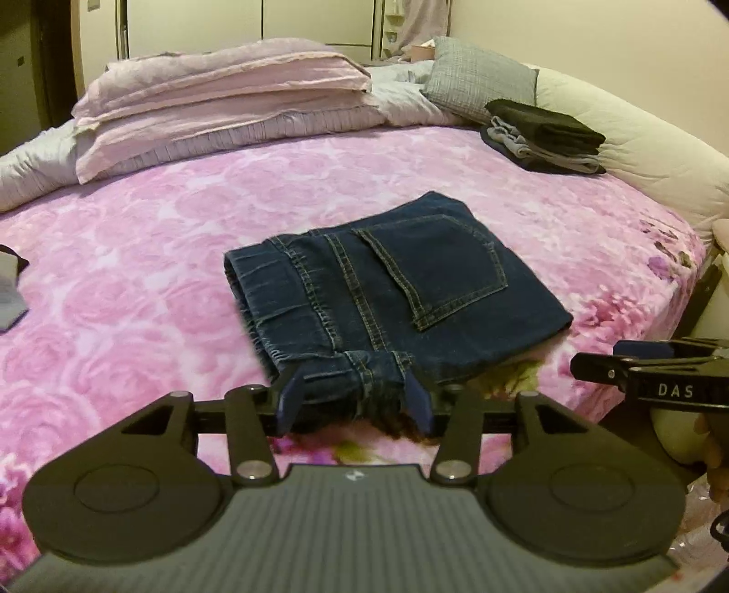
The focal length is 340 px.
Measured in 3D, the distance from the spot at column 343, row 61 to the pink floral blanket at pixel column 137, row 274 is 67 cm.
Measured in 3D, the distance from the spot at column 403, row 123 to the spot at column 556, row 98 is 58 cm.
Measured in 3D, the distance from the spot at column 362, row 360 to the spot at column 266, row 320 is 8 cm.
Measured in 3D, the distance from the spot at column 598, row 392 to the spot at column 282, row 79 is 82 cm.
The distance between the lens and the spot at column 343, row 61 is 68 cm.
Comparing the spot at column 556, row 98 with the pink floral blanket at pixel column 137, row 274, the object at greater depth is the spot at column 556, row 98.
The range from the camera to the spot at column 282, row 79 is 66 cm.
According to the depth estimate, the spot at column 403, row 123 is 87 cm from the camera.
